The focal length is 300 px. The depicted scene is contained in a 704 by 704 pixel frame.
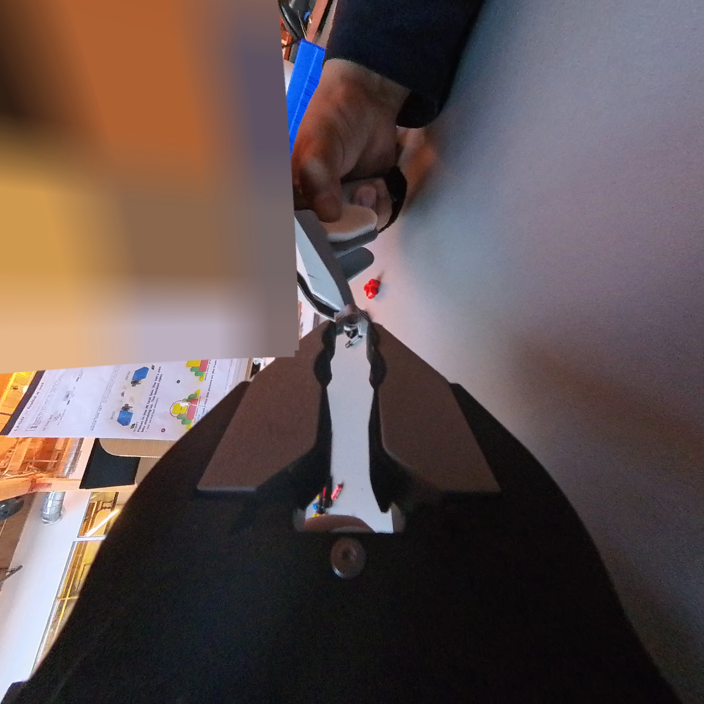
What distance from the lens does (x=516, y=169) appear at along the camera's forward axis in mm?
152

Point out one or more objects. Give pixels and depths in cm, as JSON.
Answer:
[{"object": "table", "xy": [533, 266], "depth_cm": 13.1}, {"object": "printed sheet", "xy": [114, 400], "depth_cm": 52.4}]

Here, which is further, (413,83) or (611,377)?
(413,83)

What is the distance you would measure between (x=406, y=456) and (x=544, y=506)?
0.029m

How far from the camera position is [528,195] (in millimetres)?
141

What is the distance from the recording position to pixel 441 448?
7.3 cm

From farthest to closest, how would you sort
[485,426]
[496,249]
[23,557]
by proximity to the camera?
[23,557]
[496,249]
[485,426]

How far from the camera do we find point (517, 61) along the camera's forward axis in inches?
6.59

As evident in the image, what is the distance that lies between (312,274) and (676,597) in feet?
0.548

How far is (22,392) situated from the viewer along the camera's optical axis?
15.238 feet

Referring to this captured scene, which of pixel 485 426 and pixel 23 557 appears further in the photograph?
pixel 23 557

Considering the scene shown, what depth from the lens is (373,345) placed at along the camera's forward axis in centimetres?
11.6

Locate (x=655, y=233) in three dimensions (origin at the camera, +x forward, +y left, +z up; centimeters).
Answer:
(9.5, -9.7, 3.8)

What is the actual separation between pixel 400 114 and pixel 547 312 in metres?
0.225

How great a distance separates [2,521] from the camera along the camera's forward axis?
4607mm

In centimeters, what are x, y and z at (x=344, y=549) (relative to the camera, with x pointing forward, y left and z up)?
(5.2, 0.1, -3.5)

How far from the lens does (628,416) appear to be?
9.1cm

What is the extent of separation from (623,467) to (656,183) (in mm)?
93
